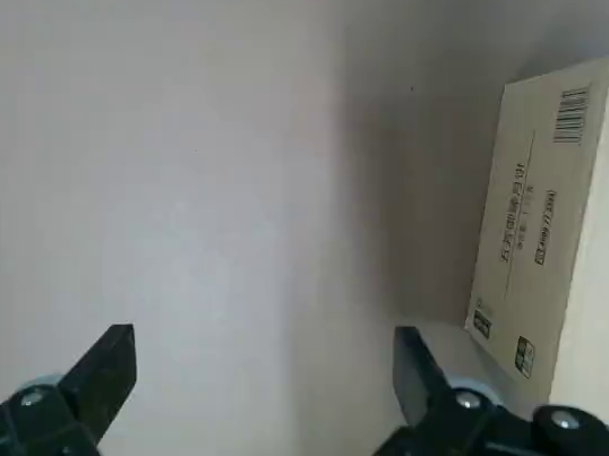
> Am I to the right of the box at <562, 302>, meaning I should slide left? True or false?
False
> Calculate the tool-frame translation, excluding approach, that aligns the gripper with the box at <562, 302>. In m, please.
You'd move 0.261 m right and 0.087 m down.
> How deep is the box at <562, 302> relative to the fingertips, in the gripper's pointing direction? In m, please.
It's 0.252 m.
